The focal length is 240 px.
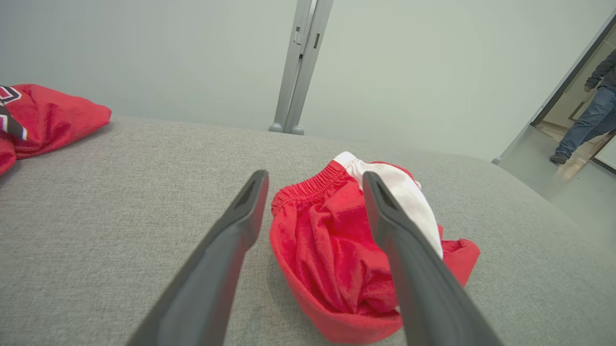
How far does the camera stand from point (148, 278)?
0.16 m

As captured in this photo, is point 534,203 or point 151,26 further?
point 151,26

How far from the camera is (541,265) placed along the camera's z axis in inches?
11.45

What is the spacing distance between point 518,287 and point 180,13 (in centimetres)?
72.7

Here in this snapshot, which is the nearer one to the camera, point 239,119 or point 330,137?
point 239,119

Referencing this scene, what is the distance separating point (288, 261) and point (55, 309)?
0.14m

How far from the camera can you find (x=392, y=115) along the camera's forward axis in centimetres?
77.2

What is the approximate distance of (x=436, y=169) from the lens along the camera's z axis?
0.44 m

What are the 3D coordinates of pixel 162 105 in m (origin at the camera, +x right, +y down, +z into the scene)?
(-0.374, -0.154, 0.595)

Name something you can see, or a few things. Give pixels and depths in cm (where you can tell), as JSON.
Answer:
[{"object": "person", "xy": [587, 115]}, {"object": "garment", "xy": [332, 250], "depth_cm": 15.1}]

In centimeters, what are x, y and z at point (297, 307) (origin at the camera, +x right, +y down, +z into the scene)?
(-0.8, 10.6, 17.2)

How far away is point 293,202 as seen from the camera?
0.585 ft

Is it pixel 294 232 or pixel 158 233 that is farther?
pixel 158 233

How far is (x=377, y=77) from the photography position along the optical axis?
68.3 cm

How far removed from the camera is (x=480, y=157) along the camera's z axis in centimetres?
100.5

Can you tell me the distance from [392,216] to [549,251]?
418 millimetres

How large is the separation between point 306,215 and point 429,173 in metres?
0.33

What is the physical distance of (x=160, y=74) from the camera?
0.55 m
